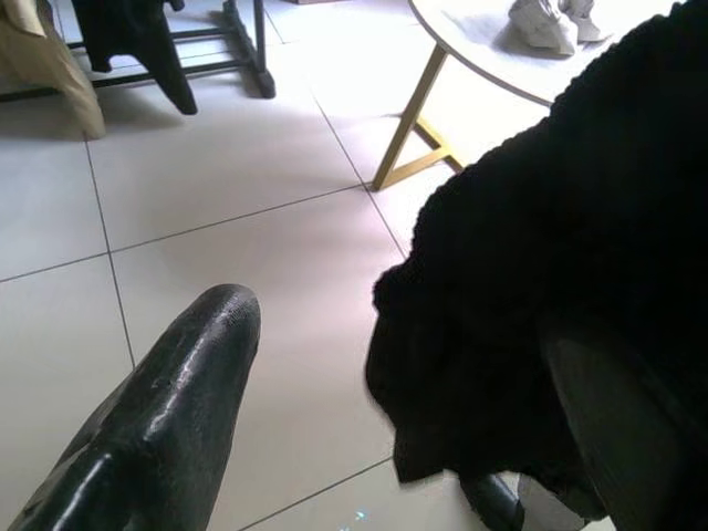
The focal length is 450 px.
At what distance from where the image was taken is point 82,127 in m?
0.95

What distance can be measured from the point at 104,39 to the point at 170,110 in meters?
0.20

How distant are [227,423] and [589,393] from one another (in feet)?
0.22

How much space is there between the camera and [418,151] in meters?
1.14

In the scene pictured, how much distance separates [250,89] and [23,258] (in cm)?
63.9

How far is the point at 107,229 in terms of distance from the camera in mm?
887

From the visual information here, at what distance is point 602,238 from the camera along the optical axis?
92 mm

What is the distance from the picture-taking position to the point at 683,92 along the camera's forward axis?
3.12 inches

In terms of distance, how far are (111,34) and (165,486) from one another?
105.6 cm

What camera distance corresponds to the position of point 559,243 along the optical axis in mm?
98

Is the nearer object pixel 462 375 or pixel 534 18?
pixel 462 375

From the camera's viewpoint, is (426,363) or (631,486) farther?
(426,363)

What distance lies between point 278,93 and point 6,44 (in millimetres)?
552

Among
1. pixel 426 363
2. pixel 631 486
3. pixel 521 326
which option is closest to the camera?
pixel 631 486

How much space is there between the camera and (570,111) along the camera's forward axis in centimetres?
9.3

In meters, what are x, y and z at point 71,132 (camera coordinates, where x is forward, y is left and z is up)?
(0.974, 0.631, 0.314)

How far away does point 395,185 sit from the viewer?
1069mm

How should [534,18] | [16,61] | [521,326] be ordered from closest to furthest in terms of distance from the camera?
1. [521,326]
2. [534,18]
3. [16,61]

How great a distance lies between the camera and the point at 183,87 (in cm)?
95.8

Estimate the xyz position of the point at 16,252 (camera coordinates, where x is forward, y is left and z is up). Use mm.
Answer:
(843, 650, 40)

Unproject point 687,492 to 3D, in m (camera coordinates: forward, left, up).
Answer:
(0.062, -0.046, -0.031)

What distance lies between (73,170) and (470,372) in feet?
3.46
